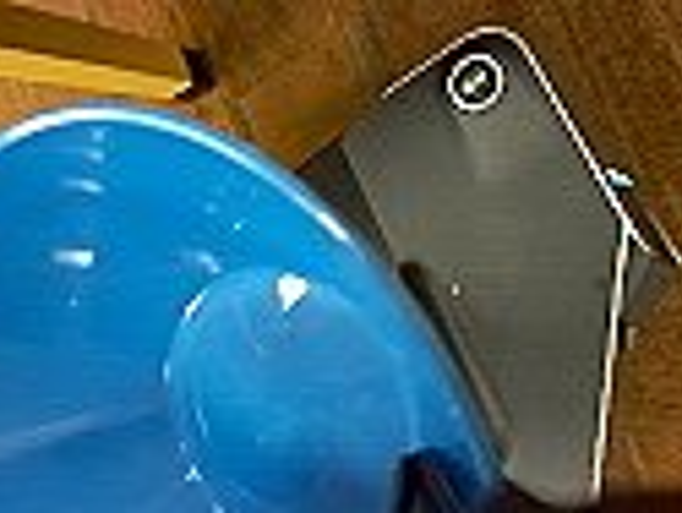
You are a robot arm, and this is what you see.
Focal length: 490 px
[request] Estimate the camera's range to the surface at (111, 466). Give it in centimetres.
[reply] Roughly 18.5 centimetres
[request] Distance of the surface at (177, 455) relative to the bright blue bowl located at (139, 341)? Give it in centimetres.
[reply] Roughly 4.7 centimetres
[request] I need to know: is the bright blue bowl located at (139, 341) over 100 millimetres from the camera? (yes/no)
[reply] Yes
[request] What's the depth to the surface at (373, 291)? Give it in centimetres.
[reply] Roughly 11.6 centimetres
